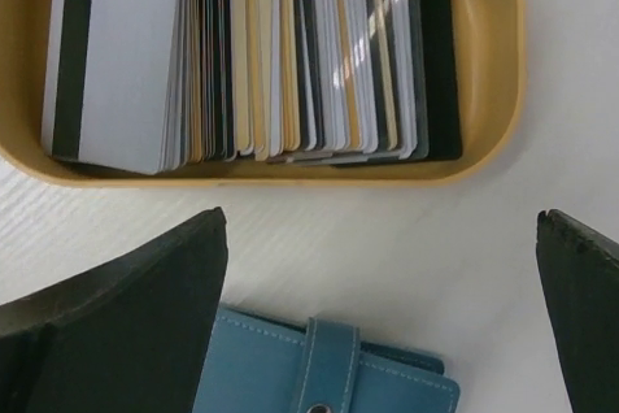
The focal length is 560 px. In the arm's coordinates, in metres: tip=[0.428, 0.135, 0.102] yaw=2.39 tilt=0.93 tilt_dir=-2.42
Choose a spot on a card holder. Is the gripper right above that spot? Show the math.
Card holder: at (317, 398)
Going straight down, the gripper lands at: (354, 204)
Offset right in the picture ≈ -0.015 m
Offset up in the picture ≈ -0.072 m
Picture right, in the arm's axes = (cos(yaw), sin(yaw)) = (cos(2.39), sin(2.39)) = (-0.731, 0.683)
Picture up, in the arm's axes = (-sin(yaw), cos(yaw)) = (-0.683, -0.731)
Move = offset right * picture right + offset up * picture up = -0.015 * (-0.731, 0.683) + (-0.072) * (-0.683, -0.731) = (0.060, 0.042) m
Target = tip + move = (0.428, 0.135) + (0.060, 0.042) = (0.488, 0.177) m
Length of the move = sqrt(0.060^2 + 0.042^2) = 0.073 m
Lined up (within 0.02 m)? 0.073 >= 0.02, so no
